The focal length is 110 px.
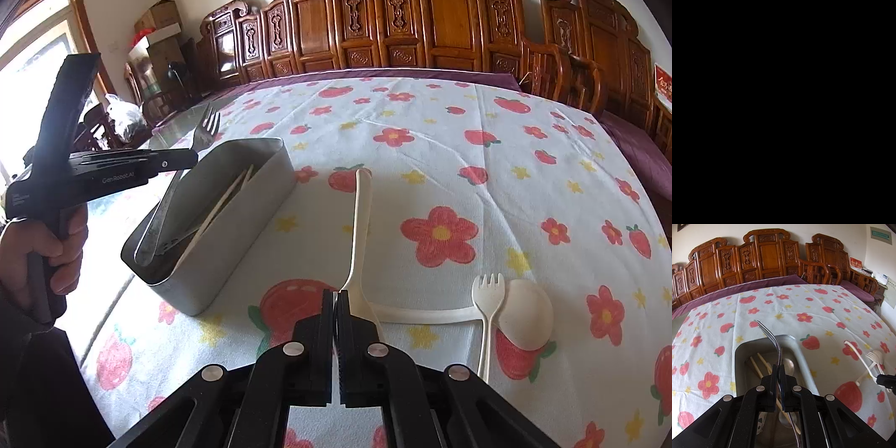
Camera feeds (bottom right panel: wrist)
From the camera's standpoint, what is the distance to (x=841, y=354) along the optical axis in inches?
9.63

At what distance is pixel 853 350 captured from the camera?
0.25 metres

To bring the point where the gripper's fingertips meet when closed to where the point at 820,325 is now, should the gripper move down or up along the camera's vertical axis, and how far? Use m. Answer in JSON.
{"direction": "up", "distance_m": 0.077}

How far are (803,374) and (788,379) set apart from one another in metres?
0.11

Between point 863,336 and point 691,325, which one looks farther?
point 691,325

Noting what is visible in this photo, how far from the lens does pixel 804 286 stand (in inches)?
21.88

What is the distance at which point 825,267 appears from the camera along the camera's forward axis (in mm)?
620

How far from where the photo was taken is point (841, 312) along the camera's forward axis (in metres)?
0.38

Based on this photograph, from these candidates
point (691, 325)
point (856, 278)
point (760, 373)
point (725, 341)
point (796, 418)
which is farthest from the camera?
point (856, 278)

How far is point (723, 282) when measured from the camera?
3.037 ft

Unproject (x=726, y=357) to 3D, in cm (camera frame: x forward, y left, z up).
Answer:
(23.8, 14.5, -5.3)

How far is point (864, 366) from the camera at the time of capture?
0.21 m

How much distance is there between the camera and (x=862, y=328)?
1.037ft

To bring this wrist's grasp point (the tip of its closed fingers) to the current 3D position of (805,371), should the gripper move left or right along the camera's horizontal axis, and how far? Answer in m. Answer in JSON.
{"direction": "right", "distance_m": 0.045}

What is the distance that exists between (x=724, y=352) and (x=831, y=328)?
1.060ft

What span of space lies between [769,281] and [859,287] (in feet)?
3.86

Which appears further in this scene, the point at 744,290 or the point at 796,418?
the point at 744,290

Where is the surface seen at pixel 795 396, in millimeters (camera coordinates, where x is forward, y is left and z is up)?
(73, -9, -47)

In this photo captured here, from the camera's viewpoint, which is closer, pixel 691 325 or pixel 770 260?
pixel 691 325

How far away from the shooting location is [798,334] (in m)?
0.29

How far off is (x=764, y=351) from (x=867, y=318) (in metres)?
0.46

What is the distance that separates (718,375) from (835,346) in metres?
0.31

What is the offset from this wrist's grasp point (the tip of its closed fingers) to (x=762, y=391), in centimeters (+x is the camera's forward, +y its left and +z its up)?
(-5.6, 1.0, -0.1)

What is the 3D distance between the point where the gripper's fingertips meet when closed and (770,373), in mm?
90

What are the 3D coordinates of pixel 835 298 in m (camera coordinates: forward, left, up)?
(0.470, -0.265, 0.192)

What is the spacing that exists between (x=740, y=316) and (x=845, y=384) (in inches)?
15.03

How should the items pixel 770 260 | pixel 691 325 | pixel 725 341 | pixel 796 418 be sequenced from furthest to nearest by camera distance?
pixel 770 260 > pixel 691 325 > pixel 725 341 > pixel 796 418
